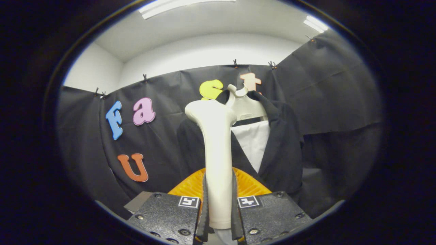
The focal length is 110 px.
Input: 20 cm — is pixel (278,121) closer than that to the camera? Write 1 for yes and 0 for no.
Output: 0
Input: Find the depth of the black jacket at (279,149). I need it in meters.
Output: About 0.267 m.
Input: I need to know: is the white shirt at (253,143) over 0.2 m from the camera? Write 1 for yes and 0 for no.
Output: 1
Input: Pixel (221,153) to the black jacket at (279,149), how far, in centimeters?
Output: About 22.6 cm.
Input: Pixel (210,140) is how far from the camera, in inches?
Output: About 4.9 in.
